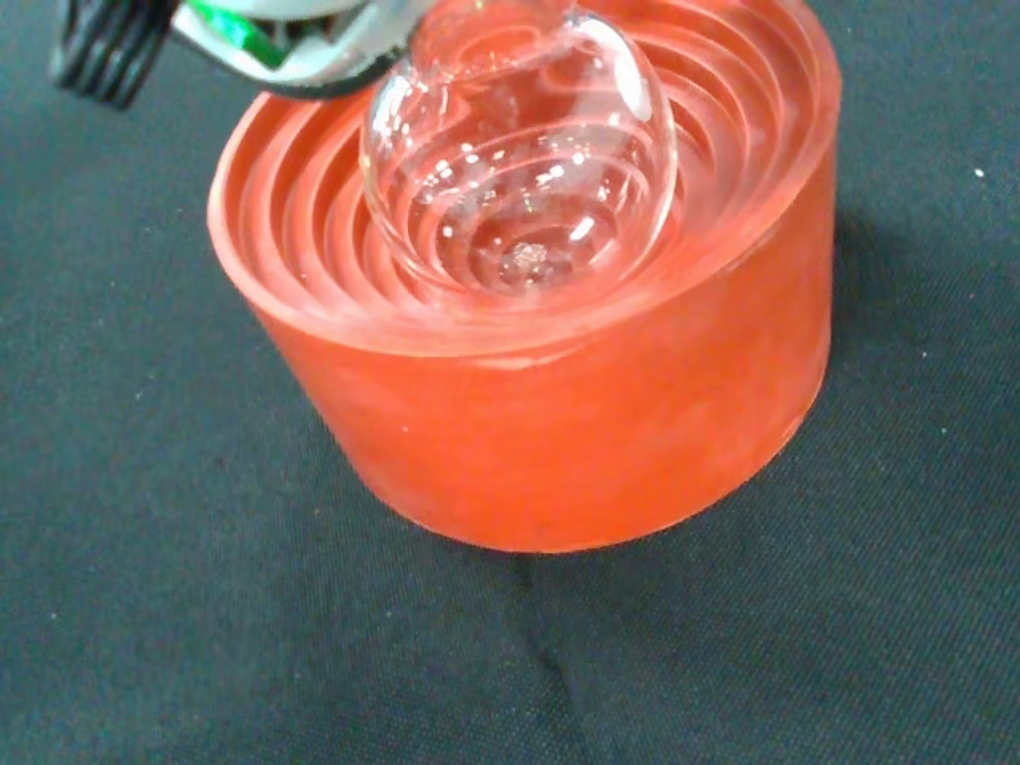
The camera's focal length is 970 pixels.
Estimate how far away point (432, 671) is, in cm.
14.9
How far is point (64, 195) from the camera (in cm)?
25.8
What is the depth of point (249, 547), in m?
0.172
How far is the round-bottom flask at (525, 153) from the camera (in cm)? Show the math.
True size ≈ 4.8 cm
Edge pixels: (360, 153), (676, 153)
Apparent size = 676 − 360 = 316 px
Depth = focal length × true size ÷ apparent size = 970 × 4.8 ÷ 316 = 14.7 cm
